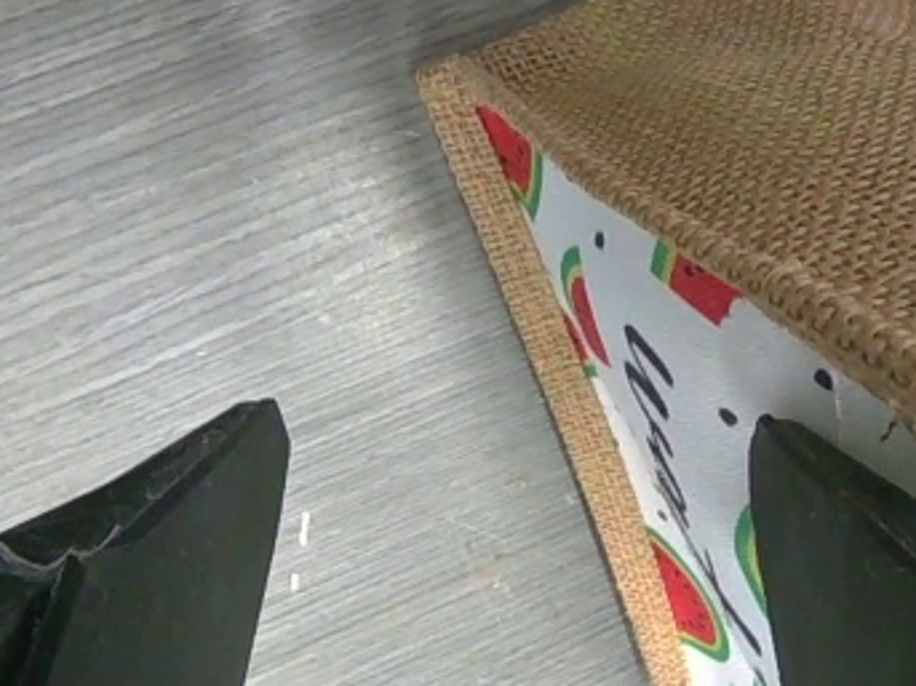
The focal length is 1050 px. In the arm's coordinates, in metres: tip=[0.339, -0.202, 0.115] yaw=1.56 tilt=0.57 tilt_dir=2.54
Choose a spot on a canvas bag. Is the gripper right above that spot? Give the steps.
Canvas bag: at (866, 164)
Where the gripper would land: (366, 207)
Offset right in the picture: about 0.054 m
Offset up in the picture: about 0.035 m
Picture right, in the arm's axes = (cos(yaw), sin(yaw)) = (cos(1.56), sin(1.56)) = (0.011, 1.000)
Picture up, in the arm's axes = (-sin(yaw), cos(yaw)) = (-1.000, 0.011)
Move = offset right * picture right + offset up * picture up = 0.054 * (0.011, 1.000) + 0.035 * (-1.000, 0.011) = (-0.034, 0.054) m
New position = tip + move = (0.339, -0.202) + (-0.034, 0.054) = (0.305, -0.148) m
Distance to move = sqrt((-0.034)^2 + 0.054^2) = 0.064 m
Lined up (within 0.02 m)? 0.064 >= 0.02, so no
